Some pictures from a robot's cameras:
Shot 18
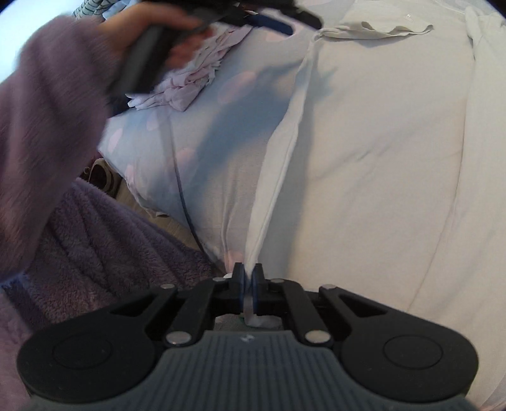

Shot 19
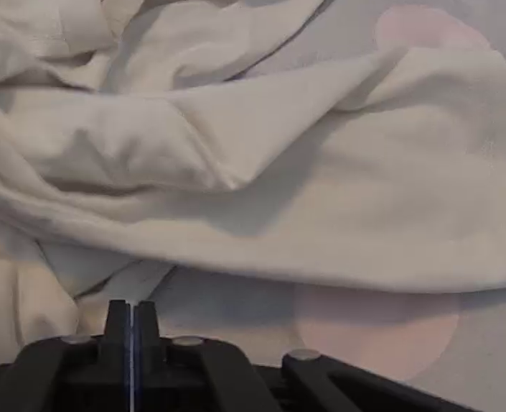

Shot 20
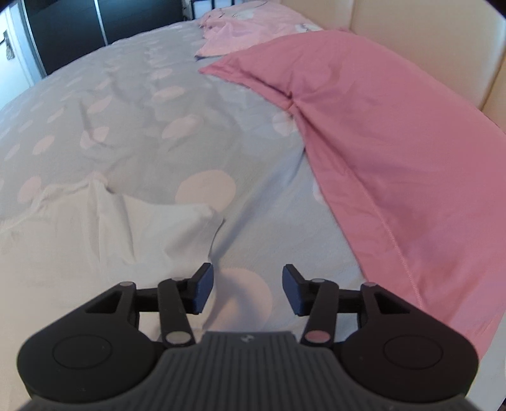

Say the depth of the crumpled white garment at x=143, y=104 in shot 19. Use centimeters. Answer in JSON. {"value_cm": 17.6}
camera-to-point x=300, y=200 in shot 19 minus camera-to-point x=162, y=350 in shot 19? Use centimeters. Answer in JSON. {"value_cm": 9.7}
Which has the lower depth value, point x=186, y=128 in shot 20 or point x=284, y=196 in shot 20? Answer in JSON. {"value": "point x=284, y=196 in shot 20"}
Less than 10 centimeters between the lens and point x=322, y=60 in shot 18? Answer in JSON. {"value": false}
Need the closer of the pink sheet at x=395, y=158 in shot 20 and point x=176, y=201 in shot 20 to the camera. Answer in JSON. {"value": "pink sheet at x=395, y=158 in shot 20"}
